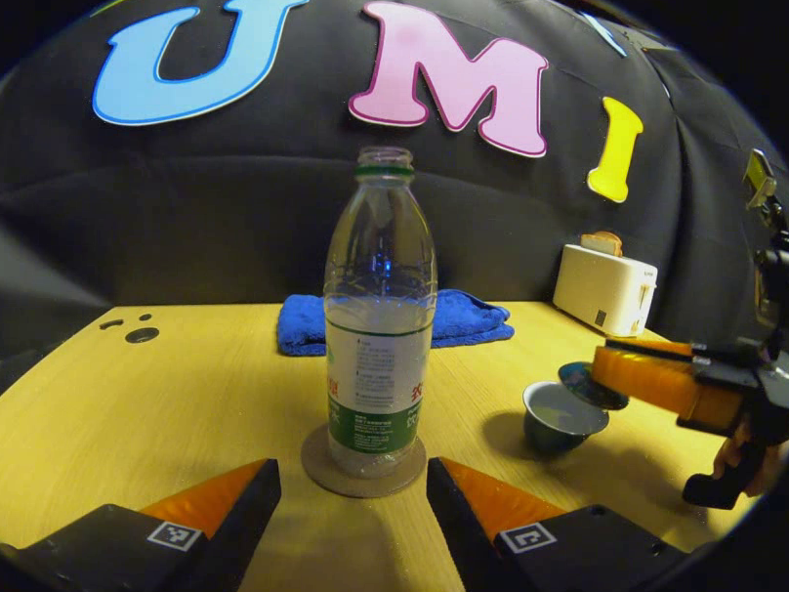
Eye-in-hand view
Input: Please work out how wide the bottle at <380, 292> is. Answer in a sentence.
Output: The bottle at <380, 292> is approximately 5.5 cm in width.
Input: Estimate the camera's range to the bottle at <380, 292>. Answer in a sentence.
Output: The camera is separated from the bottle at <380, 292> by 14.2 cm.
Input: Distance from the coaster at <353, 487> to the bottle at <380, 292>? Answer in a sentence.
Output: The bottle at <380, 292> and the coaster at <353, 487> are 14.6 cm apart.
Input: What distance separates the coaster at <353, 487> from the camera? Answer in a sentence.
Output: Seen from the camera, the coaster at <353, 487> lies at a depth of 18.4 cm.
